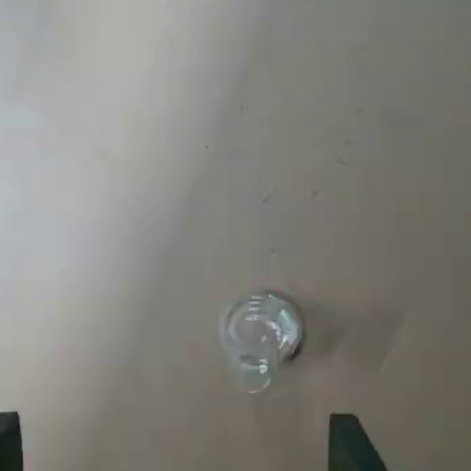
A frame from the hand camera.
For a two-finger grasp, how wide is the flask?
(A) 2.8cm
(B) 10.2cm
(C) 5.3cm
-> (B) 10.2cm
